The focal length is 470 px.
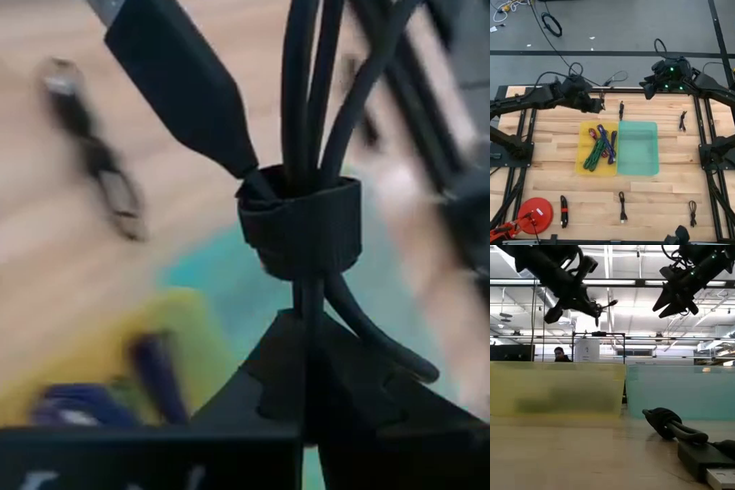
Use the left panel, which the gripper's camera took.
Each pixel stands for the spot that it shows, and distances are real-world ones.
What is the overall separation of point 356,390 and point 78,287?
0.844 ft

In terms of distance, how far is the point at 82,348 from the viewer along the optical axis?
28.9 centimetres

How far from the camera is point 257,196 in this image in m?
0.094

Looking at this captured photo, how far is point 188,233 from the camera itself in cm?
35.3

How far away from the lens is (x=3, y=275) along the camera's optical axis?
27.2cm

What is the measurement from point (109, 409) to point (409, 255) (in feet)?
1.280

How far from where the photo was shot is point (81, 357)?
28.7 centimetres

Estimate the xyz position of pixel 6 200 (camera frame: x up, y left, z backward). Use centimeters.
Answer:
(2.6, 14.0, -28.1)

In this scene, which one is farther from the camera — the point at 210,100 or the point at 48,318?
the point at 48,318

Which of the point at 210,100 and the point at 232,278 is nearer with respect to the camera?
the point at 210,100

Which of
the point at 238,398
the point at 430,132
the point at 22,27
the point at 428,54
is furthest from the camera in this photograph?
the point at 428,54

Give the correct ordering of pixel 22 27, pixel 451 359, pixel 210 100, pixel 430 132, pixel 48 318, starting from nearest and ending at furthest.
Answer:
pixel 210 100 < pixel 48 318 < pixel 22 27 < pixel 451 359 < pixel 430 132

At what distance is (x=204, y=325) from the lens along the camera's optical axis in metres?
0.271

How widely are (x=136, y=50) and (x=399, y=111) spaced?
534 mm

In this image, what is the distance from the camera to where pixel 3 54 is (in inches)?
11.73

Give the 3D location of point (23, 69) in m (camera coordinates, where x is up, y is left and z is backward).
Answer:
(0.112, 0.140, -0.304)

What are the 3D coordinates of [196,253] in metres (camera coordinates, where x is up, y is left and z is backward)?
(-0.007, 0.035, -0.353)

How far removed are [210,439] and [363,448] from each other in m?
0.037

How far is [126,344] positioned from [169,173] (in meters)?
0.128

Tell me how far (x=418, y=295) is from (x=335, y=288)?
0.460 metres

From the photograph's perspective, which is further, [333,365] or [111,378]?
[111,378]

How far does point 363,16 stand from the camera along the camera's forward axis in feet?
1.822

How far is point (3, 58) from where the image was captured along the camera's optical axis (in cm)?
29.7
